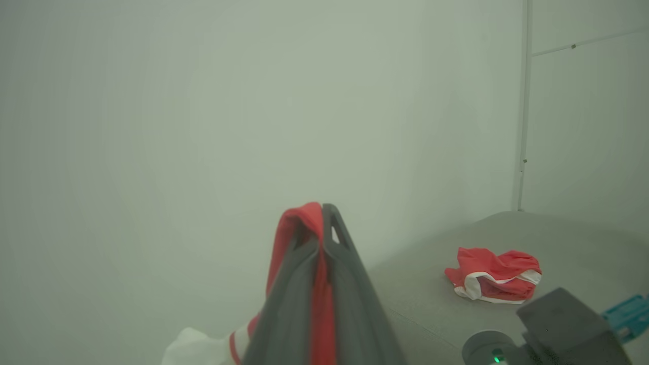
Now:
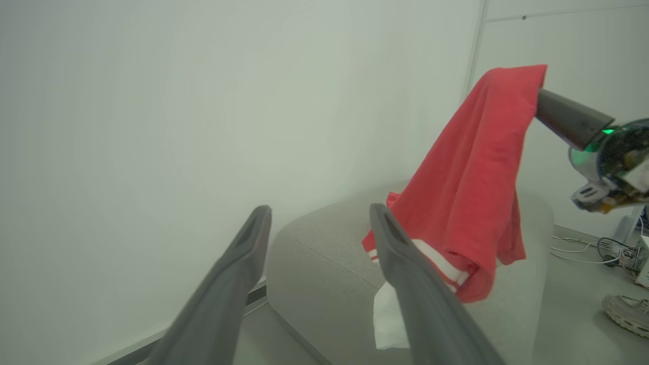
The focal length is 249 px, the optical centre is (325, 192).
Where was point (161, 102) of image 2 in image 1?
[252, 183]
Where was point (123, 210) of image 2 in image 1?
[222, 275]
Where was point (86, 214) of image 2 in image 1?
[195, 280]
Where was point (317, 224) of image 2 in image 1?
[387, 279]
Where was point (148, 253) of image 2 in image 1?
[239, 311]
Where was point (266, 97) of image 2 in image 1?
[331, 166]
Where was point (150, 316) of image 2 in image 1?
out of view
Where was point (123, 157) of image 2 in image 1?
[224, 231]
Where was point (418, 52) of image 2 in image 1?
[464, 100]
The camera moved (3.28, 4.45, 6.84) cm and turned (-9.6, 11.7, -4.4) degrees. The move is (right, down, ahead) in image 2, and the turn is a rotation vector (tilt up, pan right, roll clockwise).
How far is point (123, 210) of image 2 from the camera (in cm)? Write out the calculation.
In image 1: (222, 275)
Lens distortion: too large to triangulate
Estimated depth ~ 51.1 cm
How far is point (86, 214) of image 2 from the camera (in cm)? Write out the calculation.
In image 1: (195, 280)
Lens distortion: too large to triangulate
Estimated depth ~ 46.5 cm
